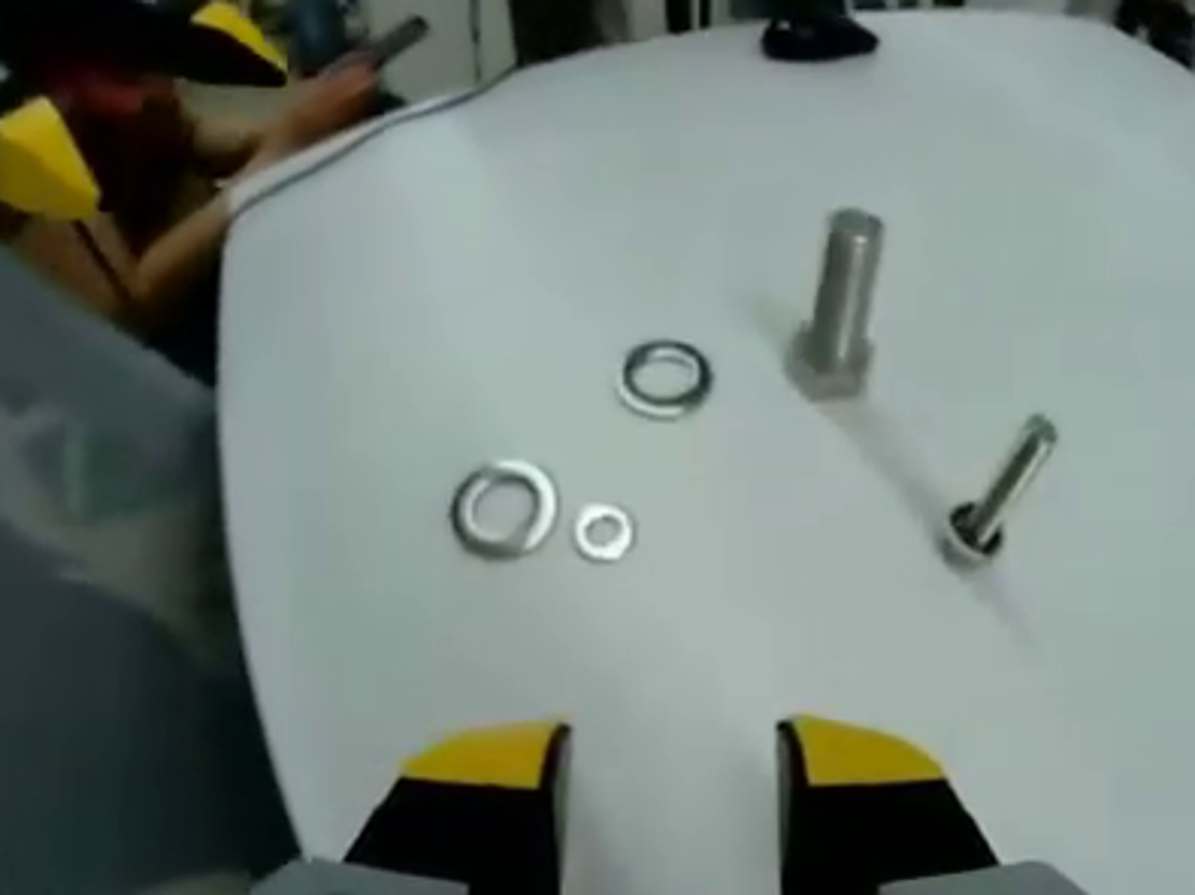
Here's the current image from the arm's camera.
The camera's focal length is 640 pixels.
The estimated depth of the small washer near (658, 406) from the camera is 0.227m.
The small washer near (658, 406) is approximately 0.034m in width.
